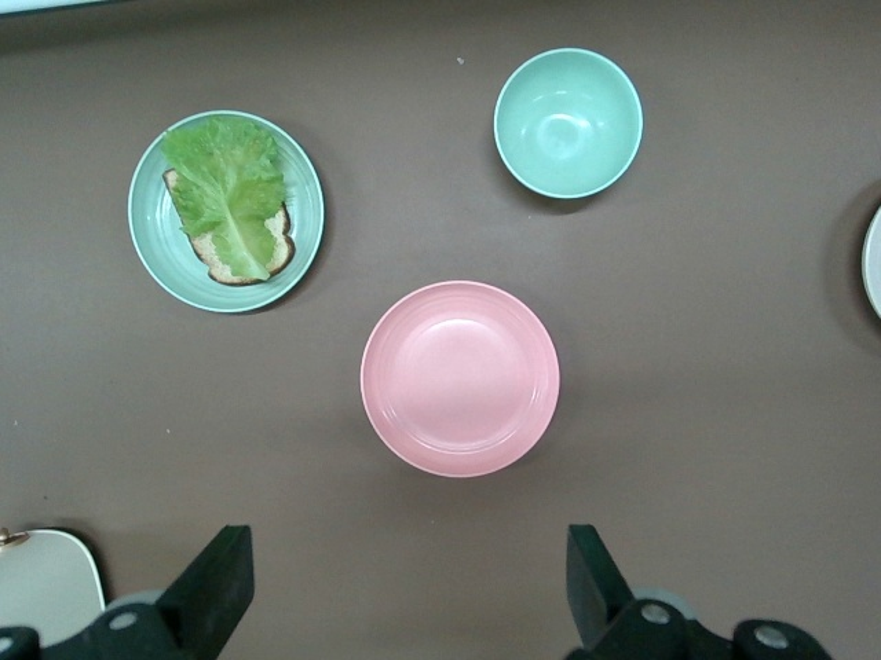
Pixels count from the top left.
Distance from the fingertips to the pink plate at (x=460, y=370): three hundred ninety-one millimetres.
